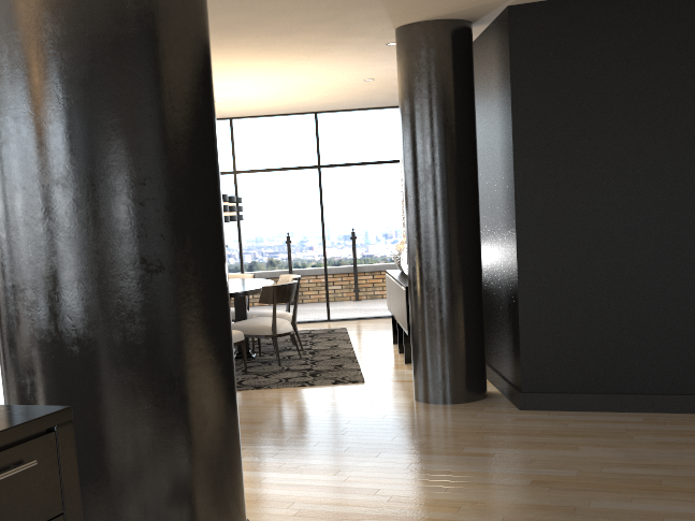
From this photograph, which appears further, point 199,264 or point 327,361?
point 327,361

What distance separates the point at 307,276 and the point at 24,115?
30.7ft

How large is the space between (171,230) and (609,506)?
98.1 inches

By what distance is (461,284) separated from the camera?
691 cm

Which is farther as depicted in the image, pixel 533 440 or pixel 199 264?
pixel 533 440

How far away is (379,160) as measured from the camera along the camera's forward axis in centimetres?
1250

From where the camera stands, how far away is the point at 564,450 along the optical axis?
5.50m

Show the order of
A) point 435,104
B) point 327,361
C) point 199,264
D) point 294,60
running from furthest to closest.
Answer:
1. point 327,361
2. point 294,60
3. point 435,104
4. point 199,264

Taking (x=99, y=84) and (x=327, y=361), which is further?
(x=327, y=361)

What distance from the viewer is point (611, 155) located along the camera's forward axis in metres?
6.32

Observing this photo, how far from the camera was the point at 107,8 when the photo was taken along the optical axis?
328 cm

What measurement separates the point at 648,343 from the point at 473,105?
2.08 m

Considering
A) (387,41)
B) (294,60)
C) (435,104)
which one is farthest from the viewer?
(294,60)

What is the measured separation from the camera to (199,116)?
3.52 metres

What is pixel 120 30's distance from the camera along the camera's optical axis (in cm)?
330

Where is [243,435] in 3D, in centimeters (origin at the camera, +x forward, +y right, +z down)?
(631, -70, 118)

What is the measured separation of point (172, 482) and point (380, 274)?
9.25 meters

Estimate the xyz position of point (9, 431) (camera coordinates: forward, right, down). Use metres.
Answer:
(1.92, -0.70, 0.35)

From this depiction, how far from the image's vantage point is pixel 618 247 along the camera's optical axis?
635 centimetres

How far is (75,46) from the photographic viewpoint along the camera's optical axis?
3.25m

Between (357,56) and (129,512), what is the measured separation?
5.56 metres

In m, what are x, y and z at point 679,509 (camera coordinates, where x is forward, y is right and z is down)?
(4.36, 1.53, 1.15)

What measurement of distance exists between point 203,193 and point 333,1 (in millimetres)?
2821
